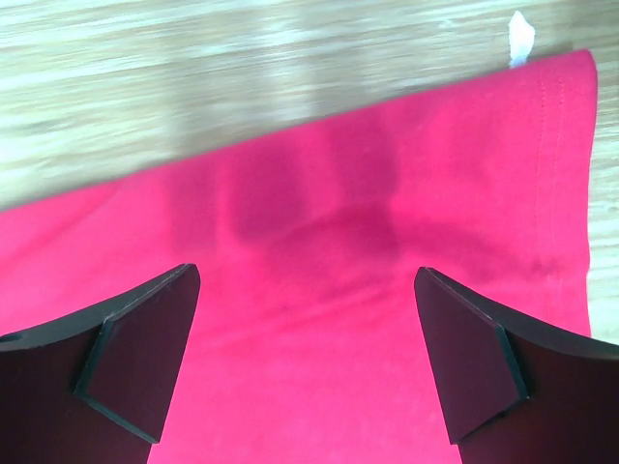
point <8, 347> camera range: 6.6 cm
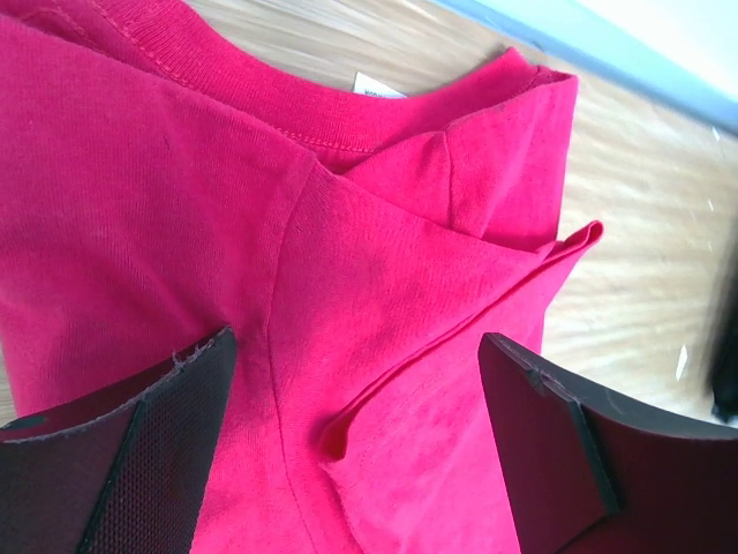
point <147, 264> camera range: 12.6 cm
